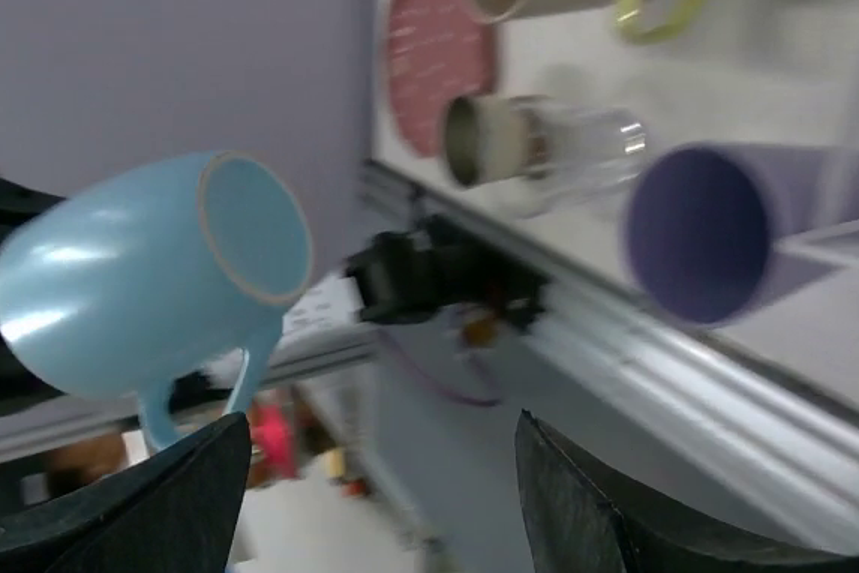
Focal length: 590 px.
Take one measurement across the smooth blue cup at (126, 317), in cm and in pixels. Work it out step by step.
True span ≈ 12.3 cm
Edge pixels: (24, 365), (309, 233)
Apparent span = √((309 - 24)² + (365 - 233)²) = 314 px
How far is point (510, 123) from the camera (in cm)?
47.4
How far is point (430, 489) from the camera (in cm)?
89.8
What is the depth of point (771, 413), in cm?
39.3
